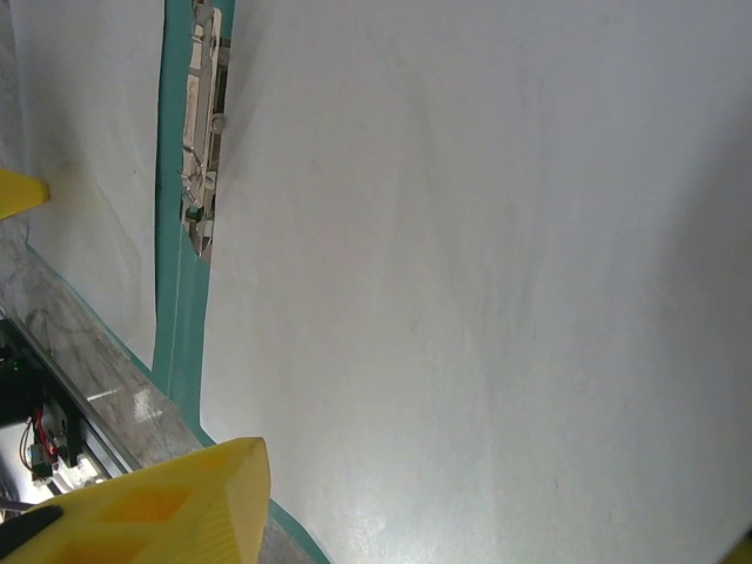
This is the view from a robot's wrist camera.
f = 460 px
(1) The sheet near (470, 235) - right of the hand or not?
A: Yes
B: No
Solution: A
(2) If I want the jaws centered on the sheet near (470, 235) vertically in the wrist view, how far up or down do I go?
A: up by 2.8 cm
B: down by 2.8 cm
Solution: A
(3) how far till the fingertips are even with the sheet near (470, 235)
A: 2.8 cm
B: 1.4 cm
C: 5.6 cm
Solution: C
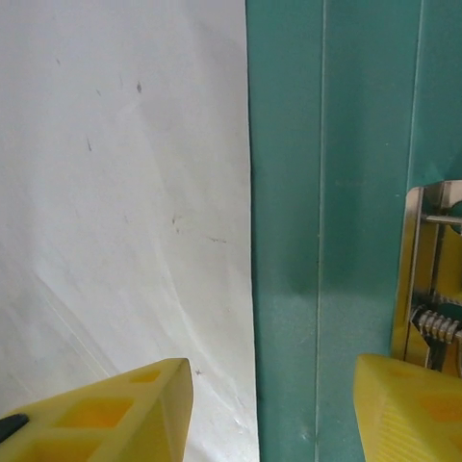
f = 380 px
(4) The metal clip near (461, 308) - right of the hand or not?
A: No
B: Yes
Solution: B
(5) If I want the jaws centered on the metal clip near (461, 308) vertically in the wrist view, how far up or down do I go?
A: up by 2.3 cm
B: down by 2.3 cm
Solution: A
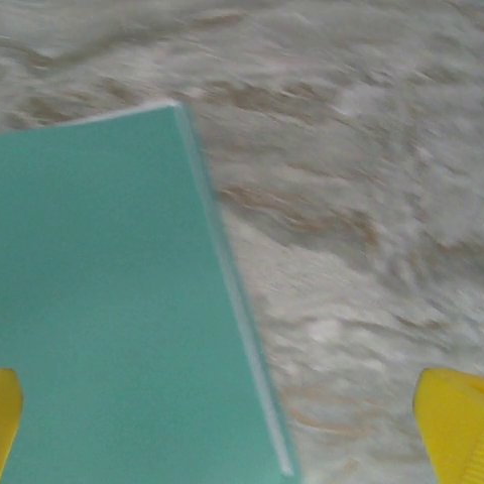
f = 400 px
(6) The files near (238, 303) - right of the hand or not?
A: Yes
B: No
Solution: A
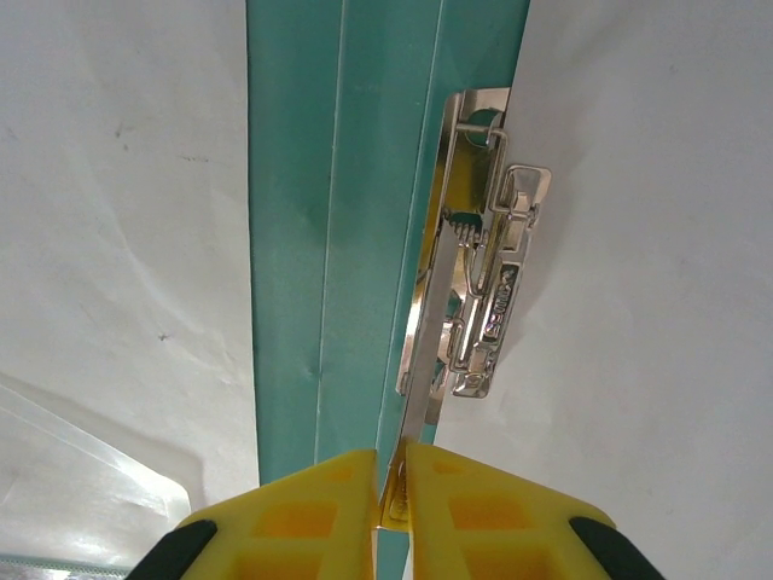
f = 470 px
(7) The clip near (486, 303) - right of the hand or not?
A: Yes
B: No
Solution: A
